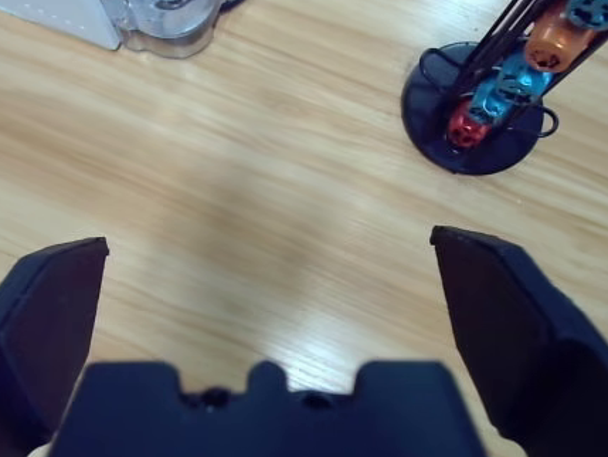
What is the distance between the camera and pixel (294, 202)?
0.33 m.

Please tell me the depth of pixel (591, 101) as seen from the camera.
0.37 m.

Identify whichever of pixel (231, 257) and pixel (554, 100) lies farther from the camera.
Pixel (554, 100).

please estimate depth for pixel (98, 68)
0.34 m.

